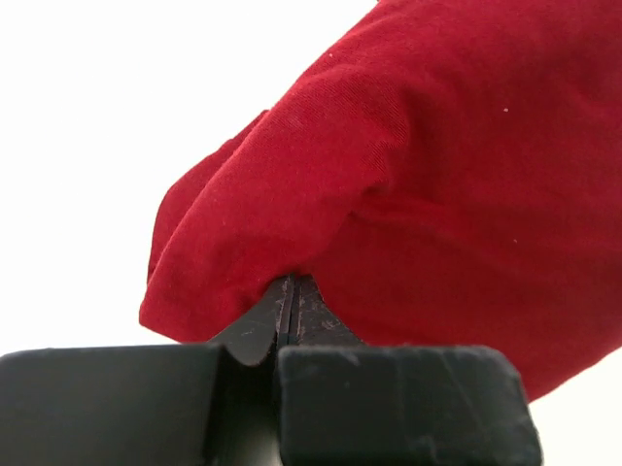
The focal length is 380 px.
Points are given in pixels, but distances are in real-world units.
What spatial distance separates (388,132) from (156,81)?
10.3cm

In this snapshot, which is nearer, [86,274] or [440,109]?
[440,109]

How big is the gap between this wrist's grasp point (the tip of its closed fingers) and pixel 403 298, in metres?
0.045

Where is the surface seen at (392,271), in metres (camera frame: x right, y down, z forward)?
(0.032, 0.013, 0.156)

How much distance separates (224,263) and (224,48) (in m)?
0.093

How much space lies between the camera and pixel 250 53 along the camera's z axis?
0.521 ft

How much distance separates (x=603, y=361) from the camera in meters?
0.217

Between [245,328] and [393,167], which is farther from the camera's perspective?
[393,167]

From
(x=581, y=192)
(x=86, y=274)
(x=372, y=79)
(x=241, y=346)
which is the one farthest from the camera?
(x=86, y=274)

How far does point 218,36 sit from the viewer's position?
0.512 feet

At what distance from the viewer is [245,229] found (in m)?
0.123

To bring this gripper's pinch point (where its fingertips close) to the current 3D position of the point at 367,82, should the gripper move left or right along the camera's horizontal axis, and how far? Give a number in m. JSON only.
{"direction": "right", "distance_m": 0.022}

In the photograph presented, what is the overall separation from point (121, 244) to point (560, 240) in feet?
0.637

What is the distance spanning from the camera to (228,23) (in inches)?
6.10

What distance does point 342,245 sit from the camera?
5.91 inches

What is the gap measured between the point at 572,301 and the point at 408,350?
0.529 feet

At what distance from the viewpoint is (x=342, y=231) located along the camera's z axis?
14.8 centimetres

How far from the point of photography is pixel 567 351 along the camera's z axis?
0.164 metres

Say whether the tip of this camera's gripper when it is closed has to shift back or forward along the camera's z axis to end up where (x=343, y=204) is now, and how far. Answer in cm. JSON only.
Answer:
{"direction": "back", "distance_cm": 2.0}

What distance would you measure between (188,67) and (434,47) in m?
0.099

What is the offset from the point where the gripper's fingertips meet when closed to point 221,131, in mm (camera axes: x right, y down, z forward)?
(-35, -63, 18)

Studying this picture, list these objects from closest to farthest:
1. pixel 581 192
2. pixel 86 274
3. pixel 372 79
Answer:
pixel 372 79 < pixel 581 192 < pixel 86 274

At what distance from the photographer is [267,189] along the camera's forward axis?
0.121m

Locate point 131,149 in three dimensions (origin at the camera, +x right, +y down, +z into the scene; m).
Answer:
(-0.081, -0.040, 0.168)

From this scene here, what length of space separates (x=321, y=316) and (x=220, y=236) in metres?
0.047

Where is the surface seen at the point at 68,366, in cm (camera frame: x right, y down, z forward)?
(-2.2, 1.1, 3.4)

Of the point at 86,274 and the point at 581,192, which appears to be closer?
the point at 581,192
